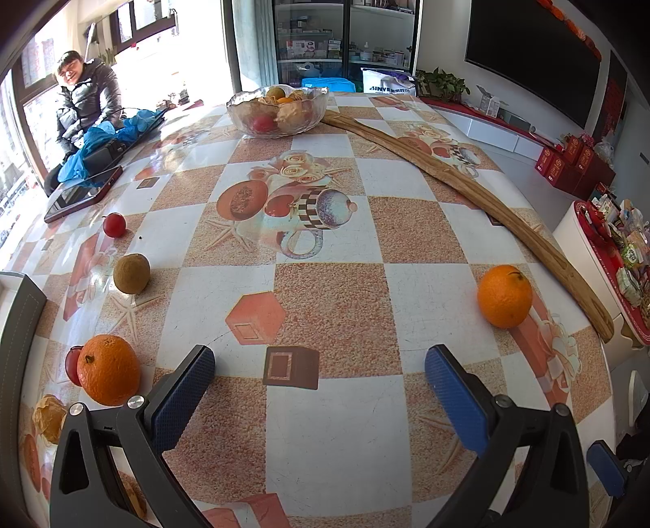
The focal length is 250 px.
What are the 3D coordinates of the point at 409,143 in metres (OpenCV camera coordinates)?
(0.106, -0.157, 0.251)

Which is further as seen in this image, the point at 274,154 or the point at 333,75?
the point at 333,75

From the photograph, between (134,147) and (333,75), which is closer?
(134,147)

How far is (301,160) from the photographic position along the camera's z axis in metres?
0.217

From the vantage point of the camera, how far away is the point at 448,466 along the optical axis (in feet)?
0.257

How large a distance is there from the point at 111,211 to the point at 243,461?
257mm

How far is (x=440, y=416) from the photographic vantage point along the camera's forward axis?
0.094m

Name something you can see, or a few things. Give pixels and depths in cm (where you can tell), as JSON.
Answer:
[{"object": "small red fruit", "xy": [114, 224], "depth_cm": 15.2}, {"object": "person", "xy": [85, 98]}, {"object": "tablet", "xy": [81, 195]}, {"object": "kiwi", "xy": [131, 273], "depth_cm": 11.8}, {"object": "long wooden board", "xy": [467, 179], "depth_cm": 19.0}, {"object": "glass bowl", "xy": [244, 118]}]

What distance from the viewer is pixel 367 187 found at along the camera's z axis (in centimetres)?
19.2

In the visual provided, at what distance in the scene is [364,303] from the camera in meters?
0.130

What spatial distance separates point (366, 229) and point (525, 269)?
0.130 m

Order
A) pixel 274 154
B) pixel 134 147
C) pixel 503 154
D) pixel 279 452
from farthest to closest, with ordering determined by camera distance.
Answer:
pixel 503 154 > pixel 134 147 > pixel 274 154 > pixel 279 452

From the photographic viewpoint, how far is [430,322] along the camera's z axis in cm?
12.3

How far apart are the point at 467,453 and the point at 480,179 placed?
244 mm

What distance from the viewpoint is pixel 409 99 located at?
1.250ft

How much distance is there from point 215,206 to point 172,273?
6.6 cm

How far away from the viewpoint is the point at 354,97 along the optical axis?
368 millimetres

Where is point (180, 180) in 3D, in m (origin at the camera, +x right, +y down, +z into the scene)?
(-0.137, -0.095, 0.206)
